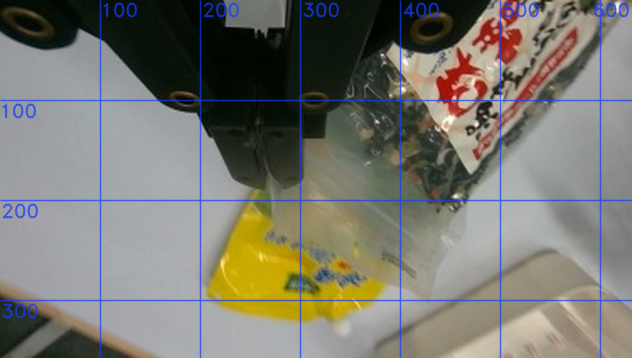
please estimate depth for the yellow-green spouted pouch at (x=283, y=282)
317 mm.
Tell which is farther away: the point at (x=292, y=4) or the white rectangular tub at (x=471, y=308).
The white rectangular tub at (x=471, y=308).
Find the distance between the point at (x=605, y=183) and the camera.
302 mm.
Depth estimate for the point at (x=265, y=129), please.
78 mm.
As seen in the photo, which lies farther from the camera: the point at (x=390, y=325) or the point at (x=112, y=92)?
The point at (x=390, y=325).
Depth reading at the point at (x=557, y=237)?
330 mm.
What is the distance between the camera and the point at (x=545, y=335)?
399 mm.
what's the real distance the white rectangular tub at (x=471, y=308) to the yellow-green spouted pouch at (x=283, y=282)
176 mm.
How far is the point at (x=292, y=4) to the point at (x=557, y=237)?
362 mm.
